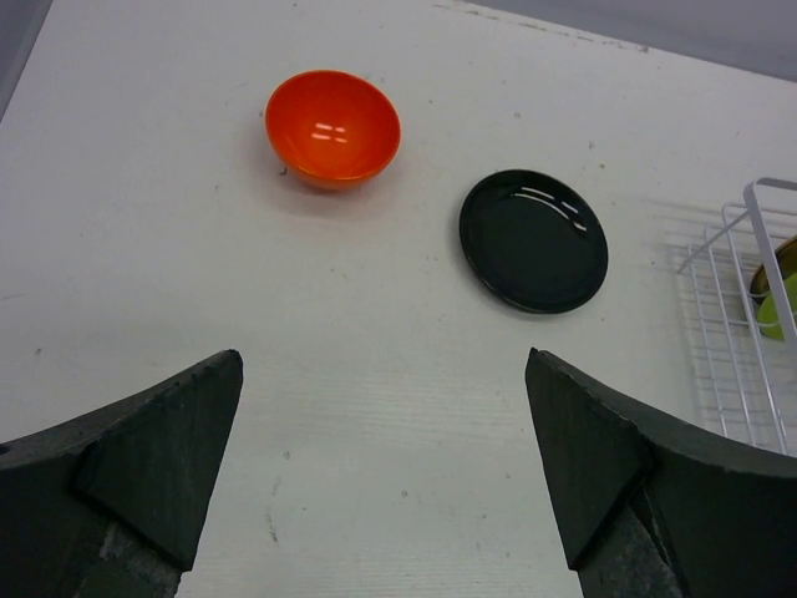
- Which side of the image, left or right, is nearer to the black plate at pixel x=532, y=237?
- Right.
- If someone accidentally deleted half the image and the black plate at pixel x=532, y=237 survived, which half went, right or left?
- Left.
